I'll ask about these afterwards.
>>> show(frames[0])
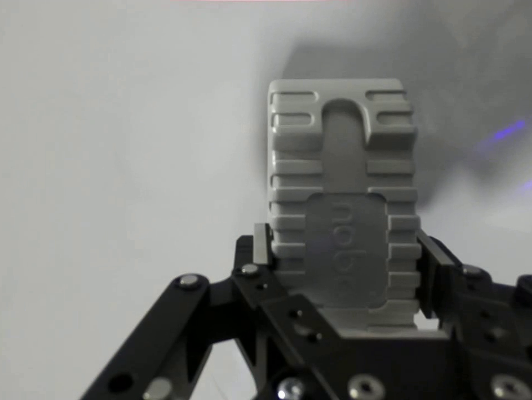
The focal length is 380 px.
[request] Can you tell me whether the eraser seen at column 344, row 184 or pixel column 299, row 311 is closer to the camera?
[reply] pixel column 299, row 311
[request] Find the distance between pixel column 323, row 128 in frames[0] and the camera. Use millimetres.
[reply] 139
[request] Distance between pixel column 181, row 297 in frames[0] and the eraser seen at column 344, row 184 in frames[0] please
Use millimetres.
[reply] 69
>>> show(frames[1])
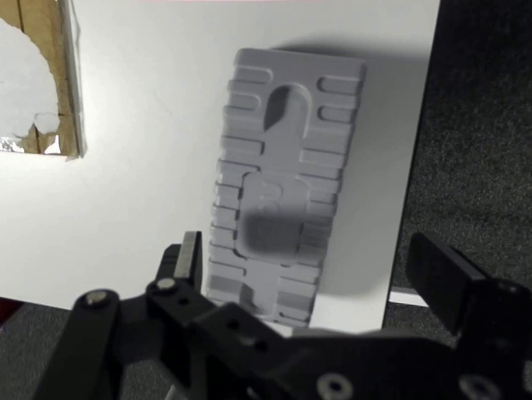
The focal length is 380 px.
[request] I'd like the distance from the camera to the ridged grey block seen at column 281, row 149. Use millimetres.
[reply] 159
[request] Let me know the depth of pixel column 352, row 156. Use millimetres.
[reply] 206
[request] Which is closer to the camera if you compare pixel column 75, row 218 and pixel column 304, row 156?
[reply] pixel column 304, row 156
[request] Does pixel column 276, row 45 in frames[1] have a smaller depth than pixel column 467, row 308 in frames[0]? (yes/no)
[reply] No.
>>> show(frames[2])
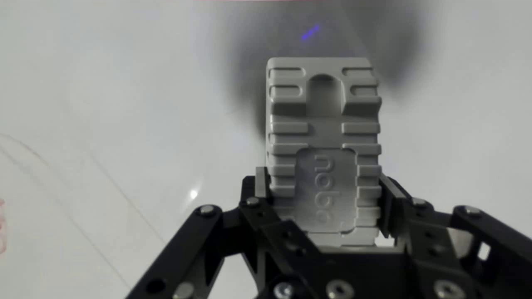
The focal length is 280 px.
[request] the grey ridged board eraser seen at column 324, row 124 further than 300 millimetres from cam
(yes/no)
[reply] No.
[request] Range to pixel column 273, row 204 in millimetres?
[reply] 140
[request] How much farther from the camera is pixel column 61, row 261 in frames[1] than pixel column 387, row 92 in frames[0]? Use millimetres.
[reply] 119
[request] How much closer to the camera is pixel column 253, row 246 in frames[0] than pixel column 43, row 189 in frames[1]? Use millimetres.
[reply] 103
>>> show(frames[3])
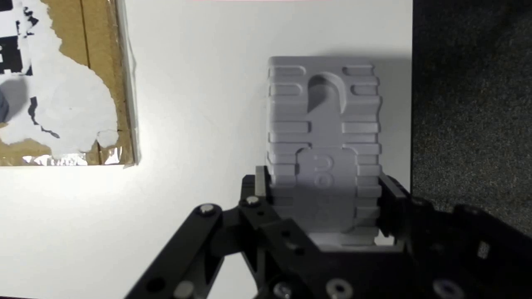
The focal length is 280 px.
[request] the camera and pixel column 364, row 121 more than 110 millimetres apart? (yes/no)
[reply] Yes.
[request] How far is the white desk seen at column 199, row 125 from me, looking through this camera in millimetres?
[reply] 205
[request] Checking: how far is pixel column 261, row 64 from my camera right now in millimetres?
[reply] 190
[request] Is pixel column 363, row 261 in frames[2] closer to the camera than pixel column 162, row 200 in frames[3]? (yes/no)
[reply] Yes.
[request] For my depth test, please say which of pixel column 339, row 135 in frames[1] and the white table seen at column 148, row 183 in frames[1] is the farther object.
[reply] white table seen at column 148, row 183 in frames[1]
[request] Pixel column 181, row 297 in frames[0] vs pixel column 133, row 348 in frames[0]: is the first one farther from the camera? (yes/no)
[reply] Yes.
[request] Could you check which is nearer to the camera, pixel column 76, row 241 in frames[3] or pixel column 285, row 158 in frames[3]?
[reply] pixel column 285, row 158 in frames[3]
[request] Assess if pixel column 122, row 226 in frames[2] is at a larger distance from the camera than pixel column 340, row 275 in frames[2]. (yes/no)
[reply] Yes.
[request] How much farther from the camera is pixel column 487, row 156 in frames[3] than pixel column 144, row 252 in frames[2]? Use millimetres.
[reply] 592
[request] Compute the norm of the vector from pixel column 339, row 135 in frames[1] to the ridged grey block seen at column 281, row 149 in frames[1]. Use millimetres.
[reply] 24
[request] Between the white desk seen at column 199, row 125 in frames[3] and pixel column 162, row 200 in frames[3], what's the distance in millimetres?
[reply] 66
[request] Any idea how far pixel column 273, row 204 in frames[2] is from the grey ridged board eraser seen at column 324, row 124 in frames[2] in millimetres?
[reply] 47
